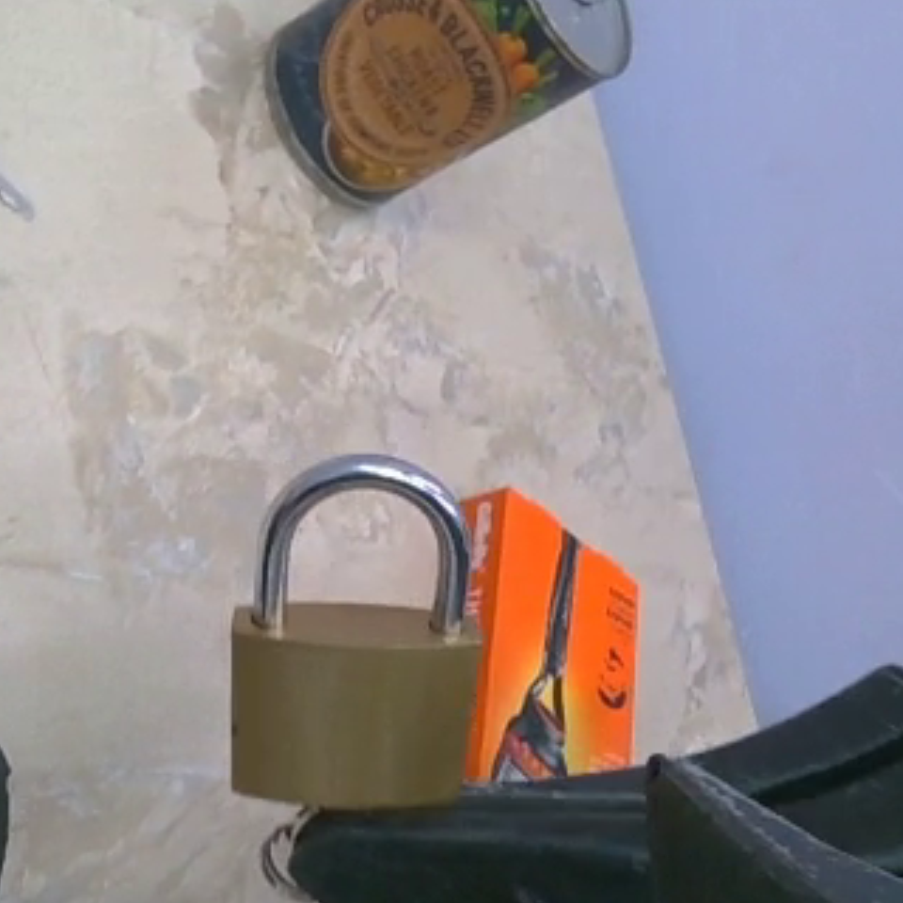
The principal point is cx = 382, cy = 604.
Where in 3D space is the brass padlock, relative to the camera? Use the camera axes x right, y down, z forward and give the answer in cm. (-0.4, 1.3, 16.3)
